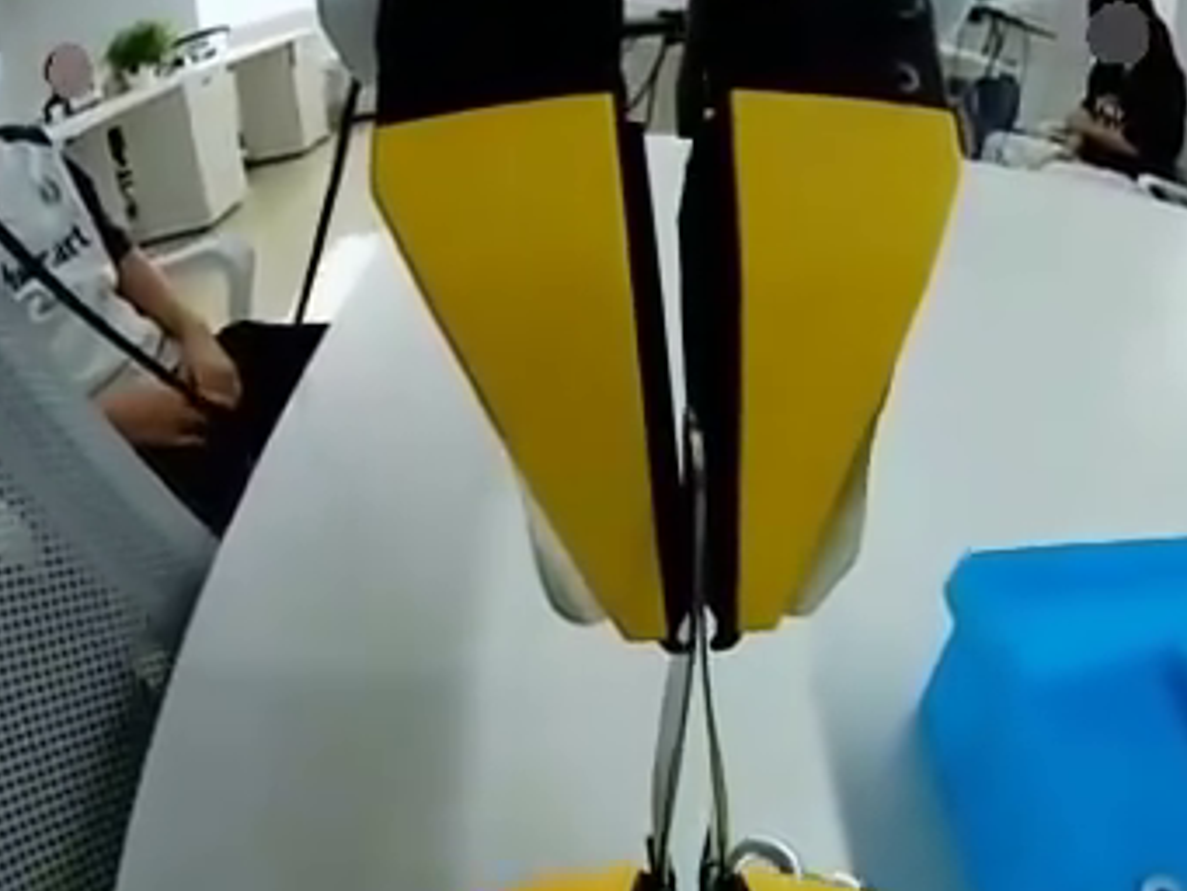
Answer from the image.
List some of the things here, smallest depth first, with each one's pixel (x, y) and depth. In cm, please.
- white cabinet: [172, 158]; 218.5 cm
- white cabinet: [280, 85]; 278.9 cm

